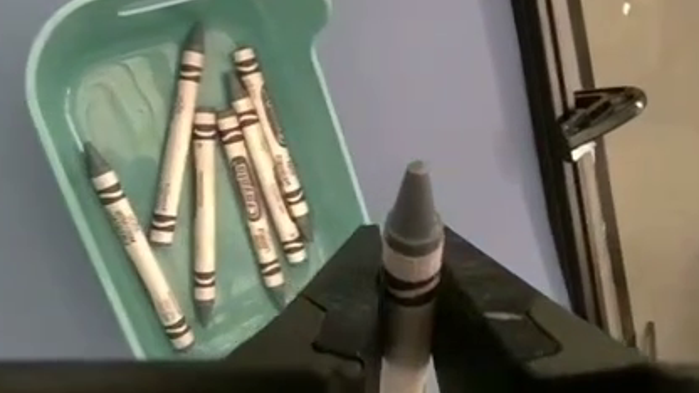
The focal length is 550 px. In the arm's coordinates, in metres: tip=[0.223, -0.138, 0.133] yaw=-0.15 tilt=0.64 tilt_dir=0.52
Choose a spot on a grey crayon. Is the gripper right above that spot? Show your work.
Grey crayon: at (407, 286)
Going straight down, the gripper lands at: (210, 209)
Offset right in the picture ≈ -0.014 m (as if seen from straight overhead; perspective puts the point's pixel right of the landing spot)
Offset up in the picture ≈ -0.001 m
Picture right, in the arm's axes = (cos(yaw), sin(yaw)) = (cos(-0.15), sin(-0.15)) = (0.989, -0.149)
Picture up, in the arm's axes = (-sin(yaw), cos(yaw)) = (0.149, 0.989)
Move = offset right * picture right + offset up * picture up = -0.014 * (0.989, -0.149) + (-0.001) * (0.149, 0.989) = (-0.014, 0.001) m
Target = tip + move = (0.223, -0.138) + (-0.014, 0.001) = (0.209, -0.137) m
Length of the move = sqrt((-0.014)^2 + 0.001^2) = 0.014 m
Lined up (within 0.02 m)? 0.014 < 0.02, so yes
